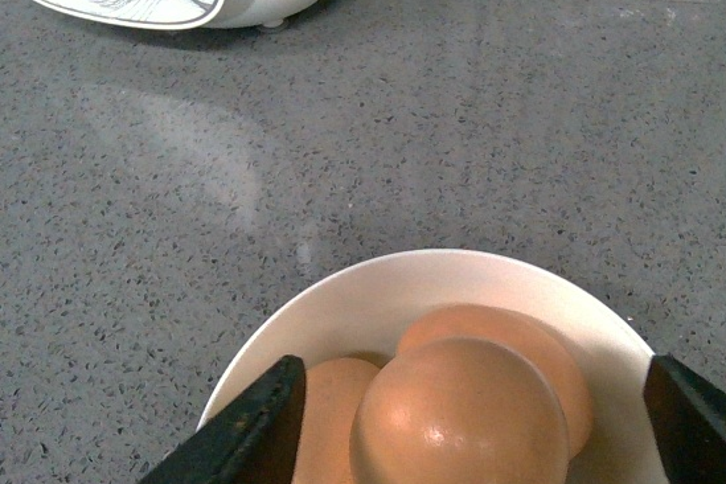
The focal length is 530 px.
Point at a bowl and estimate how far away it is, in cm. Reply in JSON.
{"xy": [363, 299], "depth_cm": 14.7}
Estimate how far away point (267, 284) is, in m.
0.200
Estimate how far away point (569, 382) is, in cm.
13.5
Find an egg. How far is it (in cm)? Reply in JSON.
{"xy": [459, 454], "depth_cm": 8.6}
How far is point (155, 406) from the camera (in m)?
0.173
